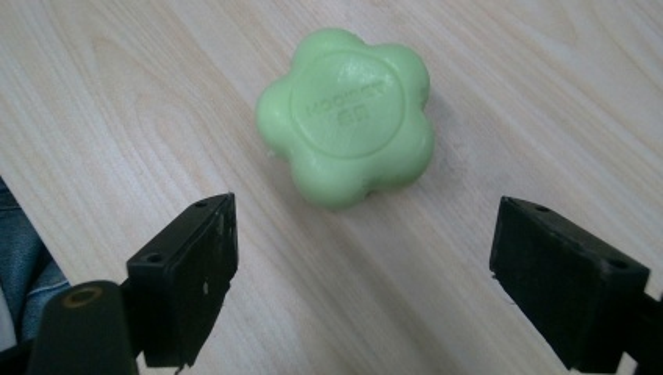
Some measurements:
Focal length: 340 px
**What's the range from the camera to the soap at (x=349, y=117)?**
11.3 cm

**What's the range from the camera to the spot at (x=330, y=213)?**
14.4 cm

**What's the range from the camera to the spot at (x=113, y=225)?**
14.7 cm

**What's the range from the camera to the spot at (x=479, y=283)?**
13.7 cm

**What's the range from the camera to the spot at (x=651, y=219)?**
13.9 cm

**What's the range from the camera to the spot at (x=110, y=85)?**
15.7 cm

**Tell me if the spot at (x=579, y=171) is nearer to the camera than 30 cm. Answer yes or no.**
yes

